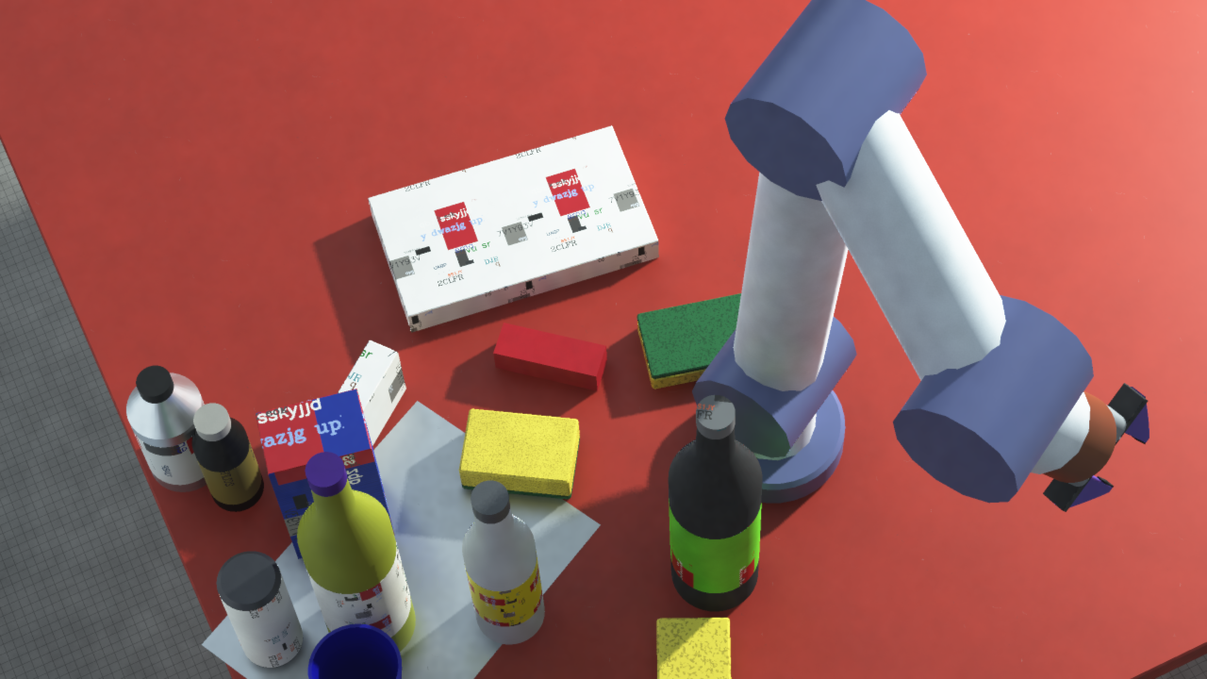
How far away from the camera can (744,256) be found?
2303mm

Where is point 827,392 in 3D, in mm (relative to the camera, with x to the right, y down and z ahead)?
(189, 45, 2083)

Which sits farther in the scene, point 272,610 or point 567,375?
point 567,375

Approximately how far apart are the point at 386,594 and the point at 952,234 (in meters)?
0.60

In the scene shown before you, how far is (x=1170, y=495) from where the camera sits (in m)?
2.17

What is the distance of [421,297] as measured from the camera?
2259mm

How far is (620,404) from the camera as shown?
2.23 meters

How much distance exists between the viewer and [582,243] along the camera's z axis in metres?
2.28

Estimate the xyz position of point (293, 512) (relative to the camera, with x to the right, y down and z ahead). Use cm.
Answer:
(-26.3, 14.7, 208.9)

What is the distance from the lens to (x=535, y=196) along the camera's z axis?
2307mm

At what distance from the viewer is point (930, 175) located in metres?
1.70

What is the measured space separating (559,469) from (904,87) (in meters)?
0.60

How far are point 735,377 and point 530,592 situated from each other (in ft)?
0.81

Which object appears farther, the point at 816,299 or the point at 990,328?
the point at 816,299

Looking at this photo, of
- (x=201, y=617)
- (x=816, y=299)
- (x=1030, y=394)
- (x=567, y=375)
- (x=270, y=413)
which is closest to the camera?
(x=1030, y=394)

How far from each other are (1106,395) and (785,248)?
1.683 ft

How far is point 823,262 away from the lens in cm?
185.2
